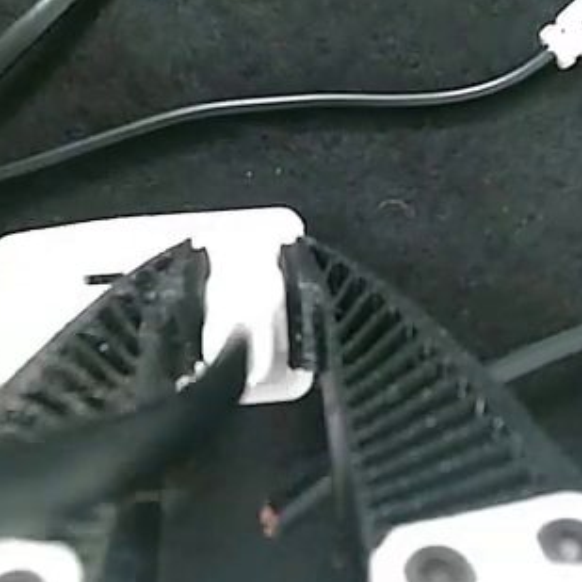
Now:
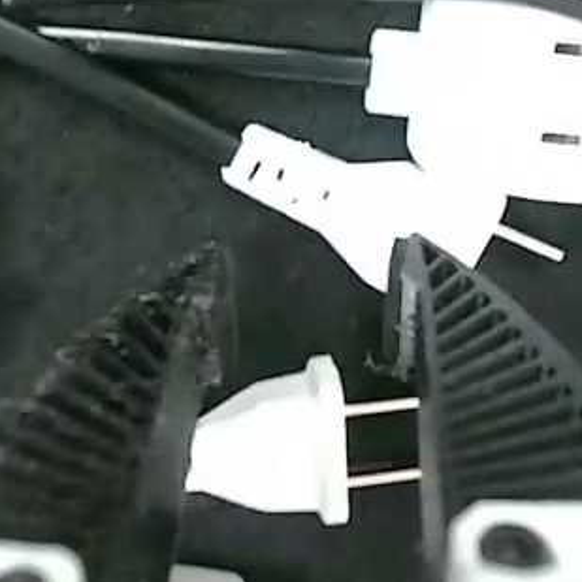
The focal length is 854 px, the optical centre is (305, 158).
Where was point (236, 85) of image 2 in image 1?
out of view
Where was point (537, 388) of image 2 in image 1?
on the gripper
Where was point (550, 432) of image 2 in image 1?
on the gripper
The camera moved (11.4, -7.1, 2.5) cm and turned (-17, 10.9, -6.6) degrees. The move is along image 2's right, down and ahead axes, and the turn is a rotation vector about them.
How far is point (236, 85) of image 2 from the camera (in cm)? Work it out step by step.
In image 1: out of view, so can't triangulate
Depth ~ 12.6 cm
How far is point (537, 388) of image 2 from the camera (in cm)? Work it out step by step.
In image 1: it moves with the camera, so can't triangulate
Depth ~ 9.8 cm
